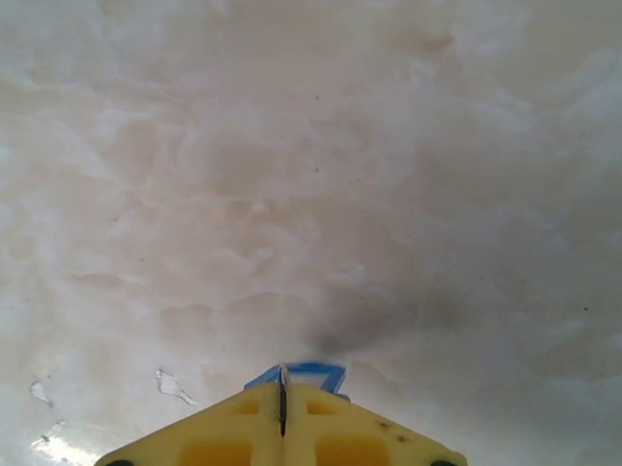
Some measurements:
Question: How far into the scene is the surface at <36, 404>, counting from the camera?
Answer: approx. 16.9 centimetres

Question: I'm wondering how far the keys @ <309, 374> is from the surface at <36, 404>.
Answer: approx. 10.3 centimetres

Question: Could you tell me how far apart the surface at <574, 410> and the surface at <440, 396> really are?
Answer: approx. 3.9 centimetres

Question: Using depth, how far is the surface at <61, 388> from the surface at <27, 291>?
Answer: approx. 4.0 centimetres

Question: farther from camera: the surface at <574, 410> than the surface at <170, 87>? Reply YES or NO.
Answer: NO

Question: please estimate depth for the keys @ <309, 374>
Answer: approx. 15.8 centimetres

Question: Tell me the distance between the camera and the surface at <10, 157>.
Answer: approx. 18.5 centimetres

